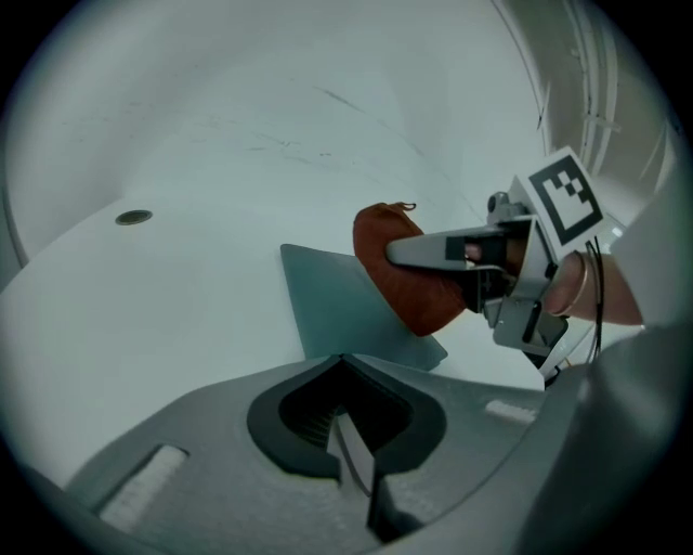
distance camera the spot at pixel (212, 268)
Give it in inches. Round it. Digits only. -> 6
Tell me how far into the scene the cloth near (403, 272) sits, measured from the camera. Give it in inches. Round it. Digits only. -> 6
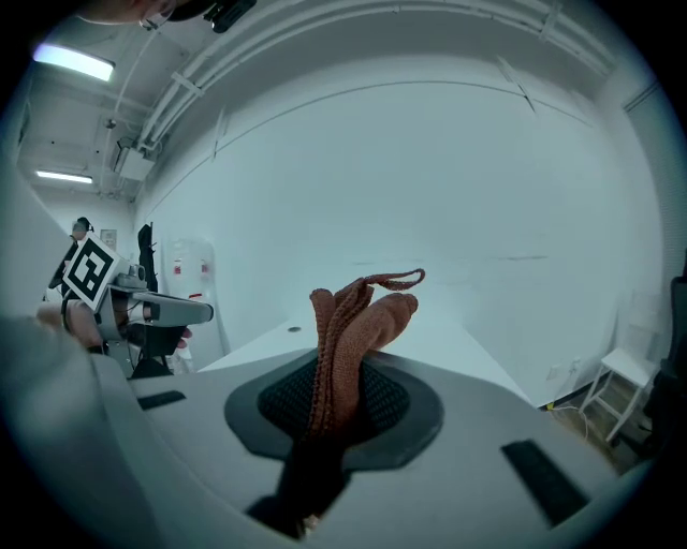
distance camera the rust-brown cloth near (350, 322)
Give it in inches. Round it. Digits only. -> 4
Tell me how far into the scene the spot at pixel (352, 288) sits, measured from the camera. Give it in inches. Round it. Digits only. -> 4
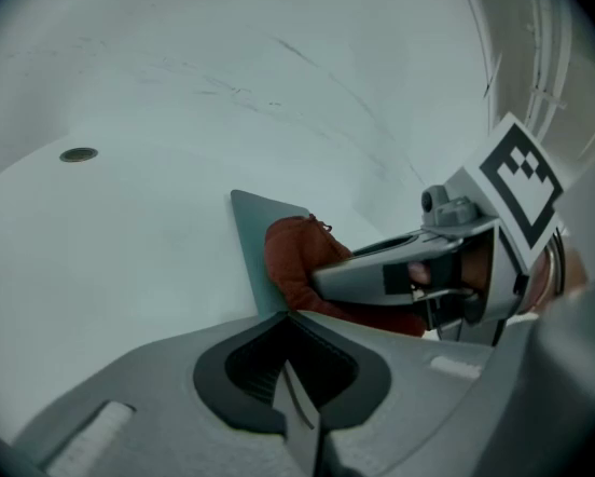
distance camera the cloth near (298, 261)
Give it in inches. Round it. Digits only. -> 5
Tell me how far into the scene the spot at pixel (367, 282) sits, measured from the camera. Give it in inches. Round it. Digits only. -> 4
